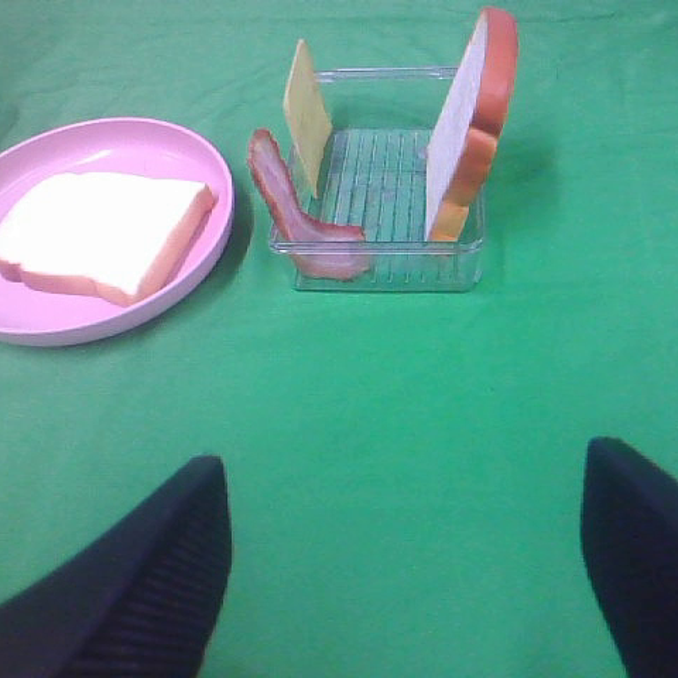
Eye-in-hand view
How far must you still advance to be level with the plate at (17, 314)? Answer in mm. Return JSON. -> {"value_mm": 339}
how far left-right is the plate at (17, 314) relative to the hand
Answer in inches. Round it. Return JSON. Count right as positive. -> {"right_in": -9}
